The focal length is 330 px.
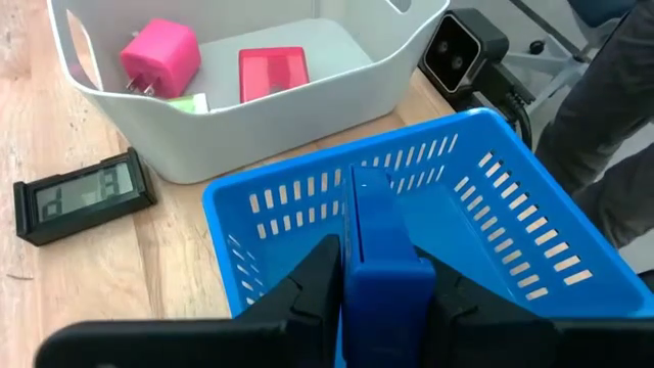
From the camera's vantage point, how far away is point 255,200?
6.40 inches

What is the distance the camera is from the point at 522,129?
22.5cm

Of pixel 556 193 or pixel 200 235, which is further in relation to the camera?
pixel 200 235

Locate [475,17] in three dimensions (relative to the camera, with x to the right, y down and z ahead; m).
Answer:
(0.100, -0.116, 0.224)

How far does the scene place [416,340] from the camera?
0.075m

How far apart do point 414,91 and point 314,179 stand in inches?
5.43

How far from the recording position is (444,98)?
0.812ft

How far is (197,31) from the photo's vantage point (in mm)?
251

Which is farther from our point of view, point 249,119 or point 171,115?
point 249,119

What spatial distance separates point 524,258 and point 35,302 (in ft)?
0.794

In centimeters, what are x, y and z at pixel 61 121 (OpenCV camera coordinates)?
(-17.7, -4.4, 21.6)

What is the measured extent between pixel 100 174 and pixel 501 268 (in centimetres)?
22.5

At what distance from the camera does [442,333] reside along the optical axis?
62 millimetres

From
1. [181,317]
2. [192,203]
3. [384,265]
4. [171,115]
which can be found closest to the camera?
[384,265]

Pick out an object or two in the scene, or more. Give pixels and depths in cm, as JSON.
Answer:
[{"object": "blue slotted plastic tray", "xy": [531, 240], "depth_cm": 16.2}]

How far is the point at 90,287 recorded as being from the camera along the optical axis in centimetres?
16.3

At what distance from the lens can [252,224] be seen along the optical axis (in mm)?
160

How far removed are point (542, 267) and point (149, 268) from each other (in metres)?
0.197
